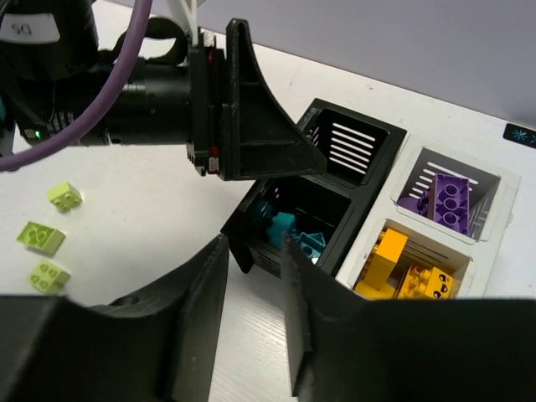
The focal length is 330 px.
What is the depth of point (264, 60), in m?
0.597
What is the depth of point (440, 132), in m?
0.489
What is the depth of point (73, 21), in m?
0.162
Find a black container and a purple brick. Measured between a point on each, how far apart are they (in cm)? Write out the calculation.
Black container: at (332, 203), depth ~ 32.7 cm
Purple brick: at (449, 192), depth ~ 33.0 cm
Difference across the image ~ 12.0 cm
Depth difference = 33.0 - 32.7 = 0.3 cm
Straight-line distance = sqrt(difference across the image**2 + depth difference**2) = sqrt(12.0**2 + 0.3**2) = 12.0 cm
